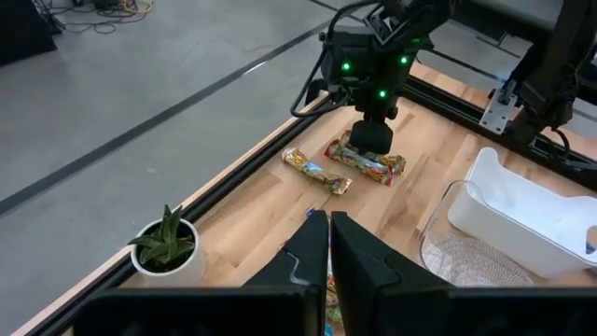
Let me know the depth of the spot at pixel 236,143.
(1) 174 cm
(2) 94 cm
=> (1) 174 cm
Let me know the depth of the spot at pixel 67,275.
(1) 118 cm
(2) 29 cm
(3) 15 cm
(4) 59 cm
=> (1) 118 cm
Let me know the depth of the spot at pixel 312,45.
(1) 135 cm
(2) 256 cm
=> (2) 256 cm
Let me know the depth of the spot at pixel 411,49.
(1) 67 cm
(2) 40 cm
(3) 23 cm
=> (2) 40 cm
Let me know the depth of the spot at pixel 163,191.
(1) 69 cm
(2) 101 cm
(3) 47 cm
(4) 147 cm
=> (4) 147 cm
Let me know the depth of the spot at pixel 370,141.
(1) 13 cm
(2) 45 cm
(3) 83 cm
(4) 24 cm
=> (2) 45 cm
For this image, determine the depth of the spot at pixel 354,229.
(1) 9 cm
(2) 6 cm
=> (1) 9 cm
